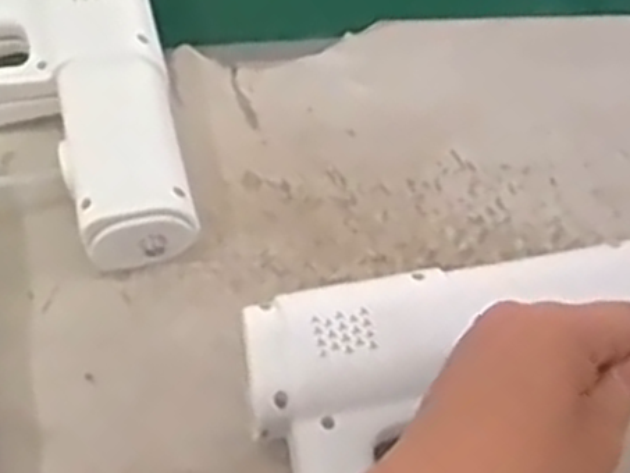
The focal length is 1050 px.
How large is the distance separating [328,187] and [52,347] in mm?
185

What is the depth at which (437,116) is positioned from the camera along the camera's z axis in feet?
2.128

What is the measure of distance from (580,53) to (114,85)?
0.966ft

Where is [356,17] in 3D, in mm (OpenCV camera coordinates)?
(54, -287, 1371)

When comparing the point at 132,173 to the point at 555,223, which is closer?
the point at 132,173

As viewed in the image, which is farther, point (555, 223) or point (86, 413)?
point (555, 223)

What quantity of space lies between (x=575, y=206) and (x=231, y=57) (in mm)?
229

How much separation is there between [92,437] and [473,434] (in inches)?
9.28

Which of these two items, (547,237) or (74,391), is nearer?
(74,391)

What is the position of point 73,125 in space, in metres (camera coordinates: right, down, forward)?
(-0.136, -0.062, 0.579)

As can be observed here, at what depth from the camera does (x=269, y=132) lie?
25.15 inches

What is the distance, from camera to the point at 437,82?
660 mm

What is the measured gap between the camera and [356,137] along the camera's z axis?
0.641m

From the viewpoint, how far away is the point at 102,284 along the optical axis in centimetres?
58.7

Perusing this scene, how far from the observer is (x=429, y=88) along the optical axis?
0.659 metres

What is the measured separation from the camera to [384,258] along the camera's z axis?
603 millimetres

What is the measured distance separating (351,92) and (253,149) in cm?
7.4

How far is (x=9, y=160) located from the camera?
632mm

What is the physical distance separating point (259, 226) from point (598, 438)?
0.864ft

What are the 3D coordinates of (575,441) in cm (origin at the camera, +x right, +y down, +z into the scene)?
(9.2, 7.2, 38.7)

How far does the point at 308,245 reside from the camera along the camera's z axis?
1.967 ft
